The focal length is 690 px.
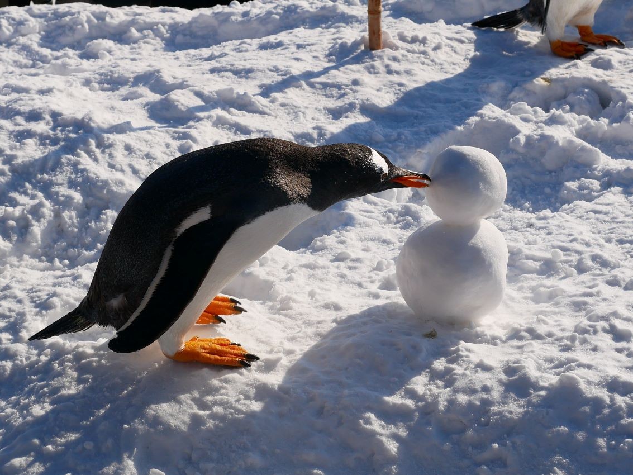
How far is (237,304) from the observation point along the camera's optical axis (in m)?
2.95

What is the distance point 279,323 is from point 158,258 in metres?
0.79

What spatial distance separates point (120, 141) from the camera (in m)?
3.92

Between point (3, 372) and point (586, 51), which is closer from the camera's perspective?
point (3, 372)

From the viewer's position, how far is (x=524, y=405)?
2220mm

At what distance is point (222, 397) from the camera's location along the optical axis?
241 cm

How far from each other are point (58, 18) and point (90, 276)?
11.2 ft

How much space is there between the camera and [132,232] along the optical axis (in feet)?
7.65

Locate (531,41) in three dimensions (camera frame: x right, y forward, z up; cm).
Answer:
(166, 532, 151)

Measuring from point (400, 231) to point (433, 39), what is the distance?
7.39ft

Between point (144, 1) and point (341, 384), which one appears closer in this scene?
point (341, 384)

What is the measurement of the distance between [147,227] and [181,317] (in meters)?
0.35

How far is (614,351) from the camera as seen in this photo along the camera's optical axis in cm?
241

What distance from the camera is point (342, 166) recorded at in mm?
2533

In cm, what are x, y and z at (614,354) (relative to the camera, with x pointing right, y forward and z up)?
(103, 239, -41)

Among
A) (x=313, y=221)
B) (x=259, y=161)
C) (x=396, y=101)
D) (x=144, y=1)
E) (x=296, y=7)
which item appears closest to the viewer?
(x=259, y=161)

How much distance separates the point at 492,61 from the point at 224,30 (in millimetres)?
2232

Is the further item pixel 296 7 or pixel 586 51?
pixel 296 7

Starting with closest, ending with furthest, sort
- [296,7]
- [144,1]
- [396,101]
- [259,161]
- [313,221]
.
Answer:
[259,161] < [313,221] < [396,101] < [296,7] < [144,1]

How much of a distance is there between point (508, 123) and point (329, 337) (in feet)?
6.97

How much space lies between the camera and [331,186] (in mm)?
2523

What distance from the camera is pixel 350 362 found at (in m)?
2.54

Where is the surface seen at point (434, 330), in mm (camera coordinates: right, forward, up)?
(449, 2627, -355)
